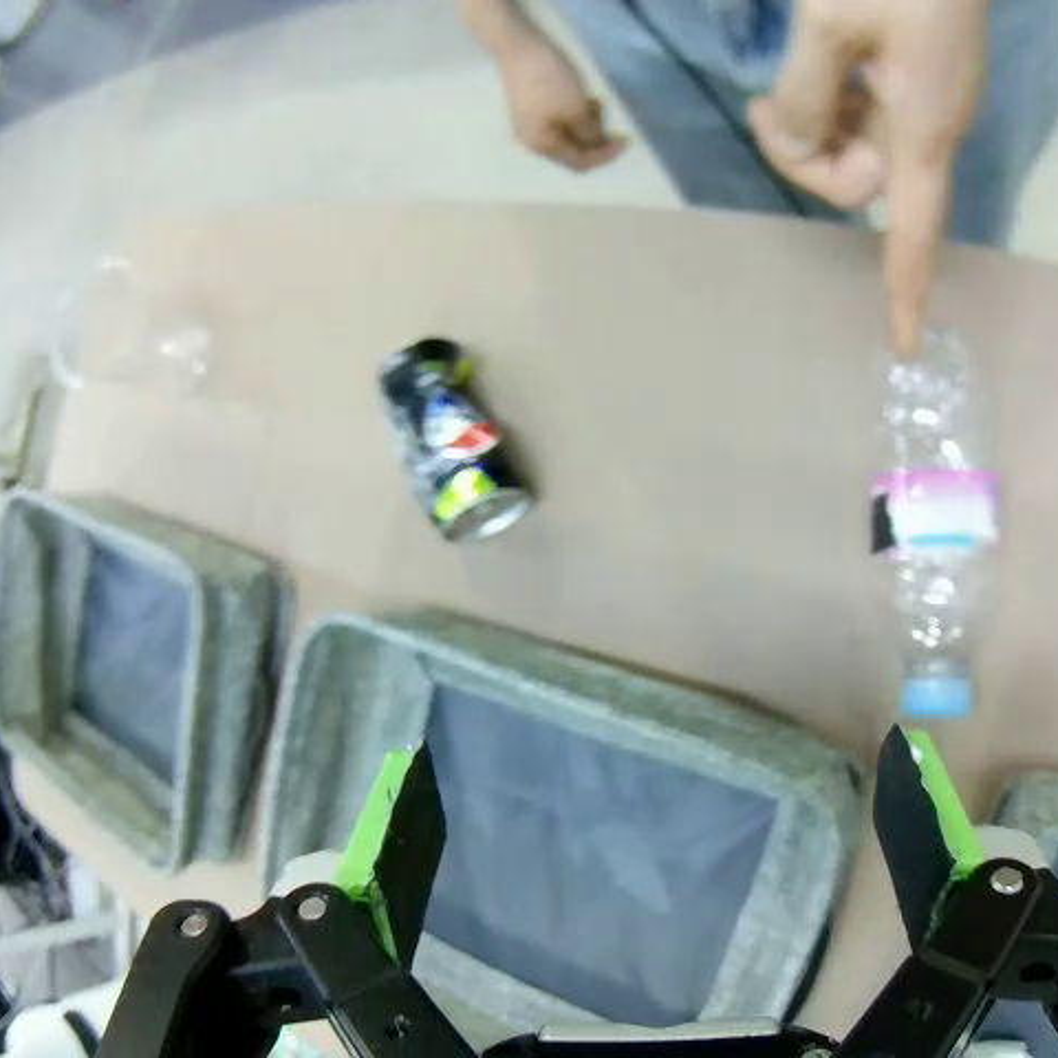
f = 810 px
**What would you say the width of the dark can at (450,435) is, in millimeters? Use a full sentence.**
A gripper closing on the dark can at (450,435) needs an opening of about 55 mm.

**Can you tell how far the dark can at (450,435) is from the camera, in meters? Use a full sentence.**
Looking through the camera, the dark can at (450,435) is about 0.419 m away.

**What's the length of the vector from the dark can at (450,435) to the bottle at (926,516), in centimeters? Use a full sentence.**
In the real scene, the dark can at (450,435) and the bottle at (926,516) are separated by 24.1 cm, point to point.

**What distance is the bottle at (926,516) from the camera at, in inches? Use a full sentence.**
The distance between the lens and the bottle at (926,516) is 12.3 in.

